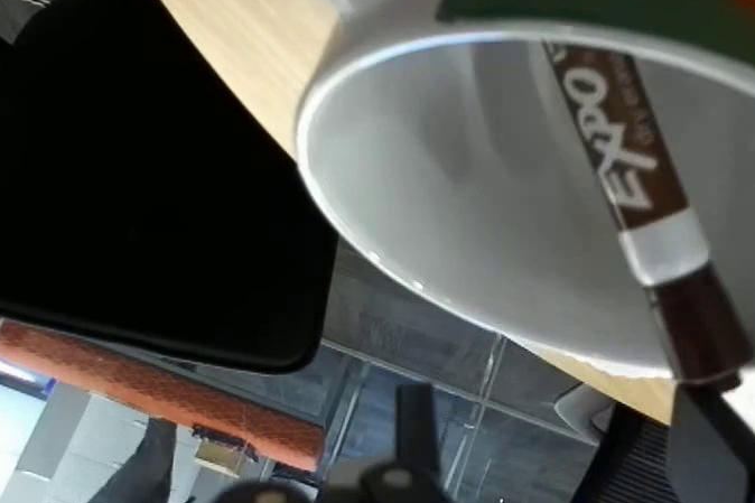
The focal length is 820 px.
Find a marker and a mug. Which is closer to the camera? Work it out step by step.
Marker: pixel (628, 173), depth: about 14.4 cm
Mug: pixel (417, 173), depth: about 19.0 cm
Comparison: 14.4 < 19.0
Closer: marker
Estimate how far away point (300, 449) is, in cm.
357.8
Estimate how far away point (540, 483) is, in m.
3.84
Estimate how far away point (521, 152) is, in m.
0.21
